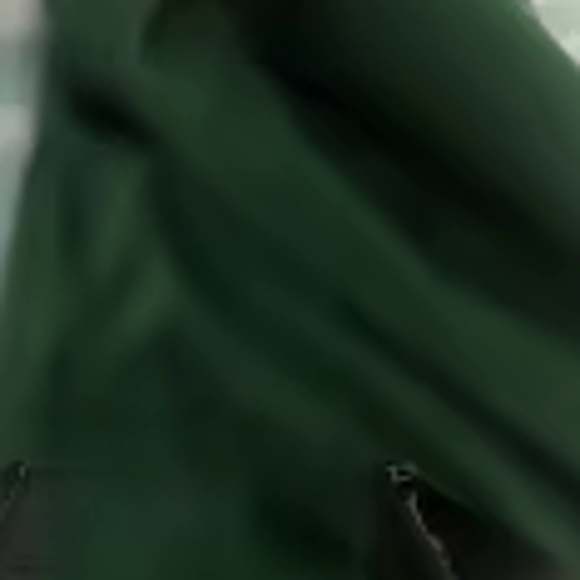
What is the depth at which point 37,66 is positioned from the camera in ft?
0.76

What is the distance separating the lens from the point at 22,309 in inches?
9.70

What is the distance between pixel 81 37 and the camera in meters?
0.24

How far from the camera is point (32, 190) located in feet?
0.79

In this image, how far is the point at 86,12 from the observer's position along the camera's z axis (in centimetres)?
23.6

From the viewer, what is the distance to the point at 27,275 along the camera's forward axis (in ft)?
0.80

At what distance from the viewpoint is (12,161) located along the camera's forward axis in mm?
232
